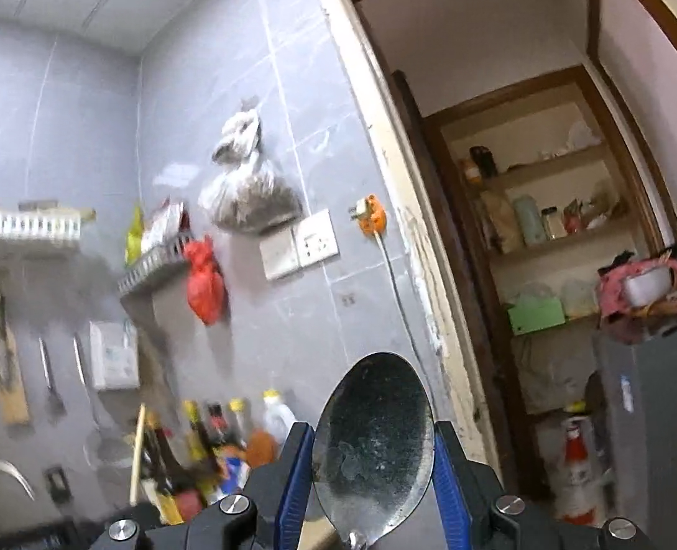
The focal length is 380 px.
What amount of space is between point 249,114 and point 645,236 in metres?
1.696

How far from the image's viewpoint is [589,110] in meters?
1.496

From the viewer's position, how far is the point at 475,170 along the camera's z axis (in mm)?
1819

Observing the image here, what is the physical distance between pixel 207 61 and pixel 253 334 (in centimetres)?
80.4

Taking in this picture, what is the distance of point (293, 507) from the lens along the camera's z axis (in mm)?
81

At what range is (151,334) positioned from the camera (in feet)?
3.179

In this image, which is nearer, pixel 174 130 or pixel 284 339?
pixel 284 339

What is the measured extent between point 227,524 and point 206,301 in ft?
2.481

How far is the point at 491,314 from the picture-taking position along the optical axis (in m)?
1.620

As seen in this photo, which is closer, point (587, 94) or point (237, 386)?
point (237, 386)

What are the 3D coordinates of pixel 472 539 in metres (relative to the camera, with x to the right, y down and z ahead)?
(0.028, 0.055, 0.063)

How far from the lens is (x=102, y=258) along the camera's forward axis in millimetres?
909

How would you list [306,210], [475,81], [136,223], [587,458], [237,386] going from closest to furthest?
1. [306,210]
2. [237,386]
3. [136,223]
4. [587,458]
5. [475,81]

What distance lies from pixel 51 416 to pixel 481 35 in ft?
7.825

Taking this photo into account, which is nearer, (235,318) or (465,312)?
(465,312)

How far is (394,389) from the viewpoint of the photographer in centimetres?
11.9

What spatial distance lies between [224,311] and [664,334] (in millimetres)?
1053

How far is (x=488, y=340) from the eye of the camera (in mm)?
1163

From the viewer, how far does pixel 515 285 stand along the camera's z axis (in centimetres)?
174.4

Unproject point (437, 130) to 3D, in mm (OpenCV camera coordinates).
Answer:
(500, -772, 1858)

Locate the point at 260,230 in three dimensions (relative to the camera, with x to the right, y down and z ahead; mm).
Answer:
(-160, -94, 774)

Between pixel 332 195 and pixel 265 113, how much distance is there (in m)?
0.292

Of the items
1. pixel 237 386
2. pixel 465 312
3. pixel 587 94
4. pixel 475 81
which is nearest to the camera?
pixel 465 312
